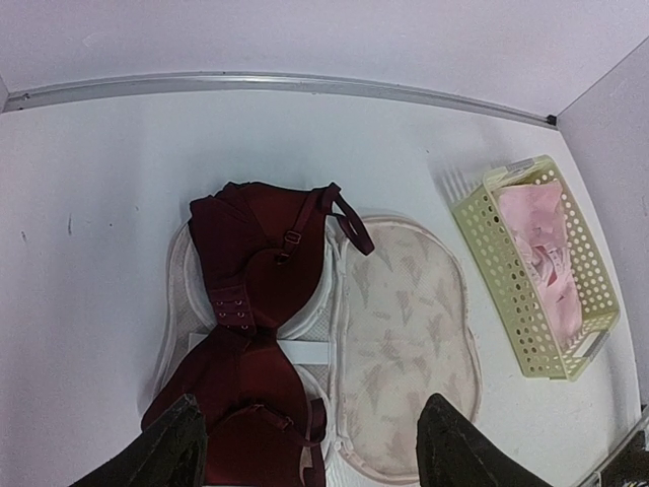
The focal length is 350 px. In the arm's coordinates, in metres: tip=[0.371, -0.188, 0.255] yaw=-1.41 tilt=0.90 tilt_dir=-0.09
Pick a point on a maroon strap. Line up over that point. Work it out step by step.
Maroon strap: at (350, 222)
Where the gripper would land: (243, 393)
Offset right in the image ≈ 0.101 m
Offset up in the image ≈ 0.174 m
Image right, in the arm's axes = (cos(yaw), sin(yaw)) = (cos(-1.41), sin(-1.41)) = (0.160, -0.987)
Image up, in the arm's axes = (-sin(yaw), cos(yaw)) = (0.987, 0.160)
Move = offset right × image right + offset up × image up = 0.101 × (0.160, -0.987) + 0.174 × (0.987, 0.160) = (0.188, -0.072) m
Goal = tip + move = (0.371, -0.188) + (0.188, -0.072) = (0.559, -0.260) m
Distance to move = √(0.188² + (-0.072)²) = 0.201 m
Already lined up (within 0.02 m)? 0.201 ≥ 0.02, so no
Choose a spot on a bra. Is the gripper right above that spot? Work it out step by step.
Bra: at (258, 232)
Where the gripper would land: (243, 393)
Offset right in the image ≈ 0.005 m
Offset up in the image ≈ 0.149 m
Image right, in the arm's axes = (cos(yaw), sin(yaw)) = (cos(-1.41), sin(-1.41)) = (0.160, -0.987)
Image up, in the arm's axes = (-sin(yaw), cos(yaw)) = (0.987, 0.160)
Move = offset right × image right + offset up × image up = 0.005 × (0.160, -0.987) + 0.149 × (0.987, 0.160) = (0.148, 0.019) m
Goal = tip + move = (0.371, -0.188) + (0.148, 0.019) = (0.519, -0.169) m
Distance to move = √(0.148² + 0.019²) = 0.149 m
Lined up (within 0.02 m)? 0.149 ≥ 0.02, so no
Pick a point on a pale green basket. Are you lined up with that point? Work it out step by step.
Pale green basket: at (542, 357)
Where the gripper would land: (243, 393)
Offset right in the image ≈ 0.361 m
Offset up in the image ≈ 0.015 m
Image right, in the arm's axes = (cos(yaw), sin(yaw)) = (cos(-1.41), sin(-1.41)) = (0.160, -0.987)
Image up, in the arm's axes = (-sin(yaw), cos(yaw)) = (0.987, 0.160)
Move = offset right × image right + offset up × image up = 0.361 × (0.160, -0.987) + 0.015 × (0.987, 0.160) = (0.073, -0.354) m
Goal = tip + move = (0.371, -0.188) + (0.073, -0.354) = (0.444, -0.542) m
Distance to move = √(0.073² + (-0.354)²) = 0.361 m
Lined up (within 0.02 m)? 0.361 ≥ 0.02, so no
